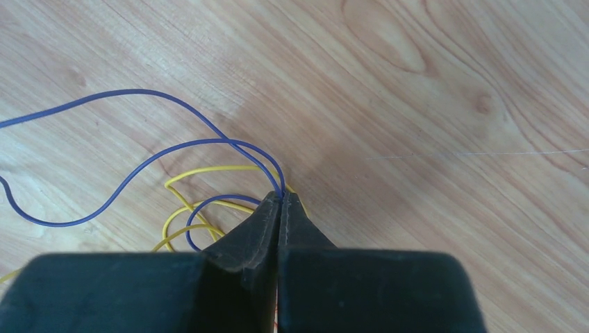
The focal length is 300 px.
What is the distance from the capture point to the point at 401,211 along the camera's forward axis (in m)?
0.150

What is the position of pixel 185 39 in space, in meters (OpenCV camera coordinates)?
(-0.046, -0.054, 0.127)

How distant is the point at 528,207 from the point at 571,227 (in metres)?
0.026

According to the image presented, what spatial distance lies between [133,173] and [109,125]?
0.085ft

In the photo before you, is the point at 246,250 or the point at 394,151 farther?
the point at 394,151

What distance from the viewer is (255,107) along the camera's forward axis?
0.445ft

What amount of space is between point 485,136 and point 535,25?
4.7 centimetres

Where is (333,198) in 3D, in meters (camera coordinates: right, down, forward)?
(0.021, 0.017, 0.150)

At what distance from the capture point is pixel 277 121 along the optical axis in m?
0.138

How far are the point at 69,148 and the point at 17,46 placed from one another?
49 mm

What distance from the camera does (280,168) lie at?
14.6cm

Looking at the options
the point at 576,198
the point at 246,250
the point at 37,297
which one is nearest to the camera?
the point at 37,297

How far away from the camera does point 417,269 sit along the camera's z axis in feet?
0.108

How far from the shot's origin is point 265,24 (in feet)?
0.404

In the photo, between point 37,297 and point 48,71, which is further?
point 48,71

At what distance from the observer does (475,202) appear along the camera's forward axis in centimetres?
14.6

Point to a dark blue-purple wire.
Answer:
(230,142)

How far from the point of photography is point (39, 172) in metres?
0.154
